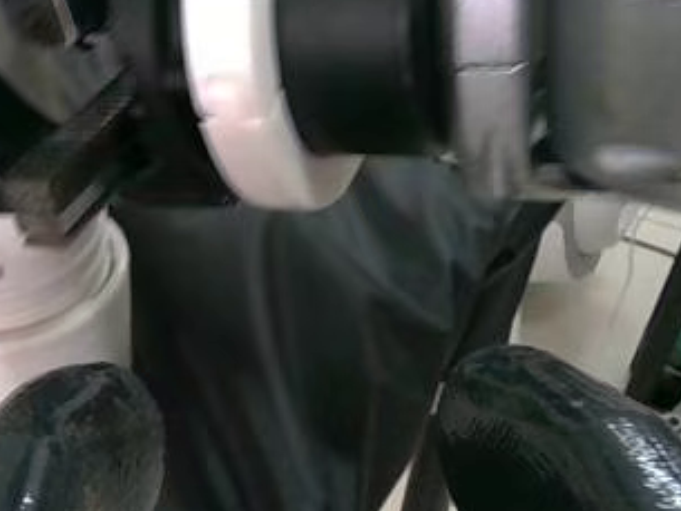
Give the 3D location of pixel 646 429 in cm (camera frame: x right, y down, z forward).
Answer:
(2.4, 1.4, 7.6)

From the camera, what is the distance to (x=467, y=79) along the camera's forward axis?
121 millimetres

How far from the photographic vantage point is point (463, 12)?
4.63 inches

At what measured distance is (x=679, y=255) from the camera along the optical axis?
3.104 feet

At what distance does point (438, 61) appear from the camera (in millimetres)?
122

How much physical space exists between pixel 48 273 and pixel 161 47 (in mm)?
60

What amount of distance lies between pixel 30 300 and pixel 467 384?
0.10 meters

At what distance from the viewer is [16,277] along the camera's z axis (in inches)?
6.43

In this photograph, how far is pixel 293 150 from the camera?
13.0cm

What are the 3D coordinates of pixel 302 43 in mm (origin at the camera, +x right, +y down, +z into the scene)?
(-5, -28, 121)

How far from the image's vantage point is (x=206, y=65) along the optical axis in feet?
0.40

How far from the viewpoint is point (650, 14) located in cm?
11.1

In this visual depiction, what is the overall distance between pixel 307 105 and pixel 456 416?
0.163 feet

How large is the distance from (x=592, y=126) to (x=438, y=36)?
0.02m

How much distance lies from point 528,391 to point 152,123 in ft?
0.24

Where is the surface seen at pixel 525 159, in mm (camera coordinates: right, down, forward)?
(24, -13, 128)

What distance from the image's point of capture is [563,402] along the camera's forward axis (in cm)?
8.1
